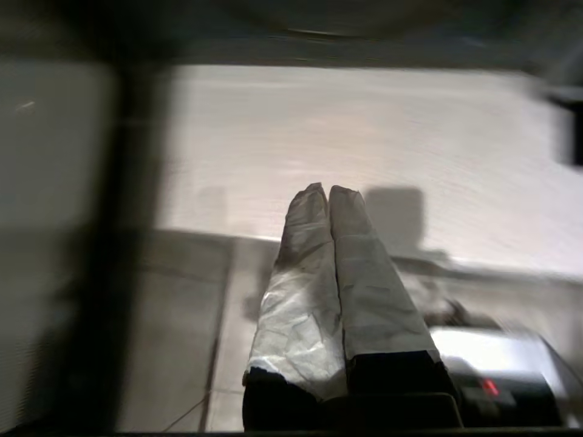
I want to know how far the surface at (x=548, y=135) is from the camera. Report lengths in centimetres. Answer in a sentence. The surface at (x=548, y=135) sits about 36.7 cm away.
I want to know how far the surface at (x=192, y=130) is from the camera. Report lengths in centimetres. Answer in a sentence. The surface at (x=192, y=130) sits about 38.0 cm away.
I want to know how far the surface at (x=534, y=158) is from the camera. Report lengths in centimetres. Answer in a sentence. The surface at (x=534, y=158) sits about 36.4 cm away.
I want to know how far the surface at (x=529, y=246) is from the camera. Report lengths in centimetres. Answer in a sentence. The surface at (x=529, y=246) sits about 34.9 cm away.
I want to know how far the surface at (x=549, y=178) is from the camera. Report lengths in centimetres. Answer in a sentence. The surface at (x=549, y=178) sits about 36.0 cm away.
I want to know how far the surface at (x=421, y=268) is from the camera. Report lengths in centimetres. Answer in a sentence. The surface at (x=421, y=268) sits about 35.6 cm away.
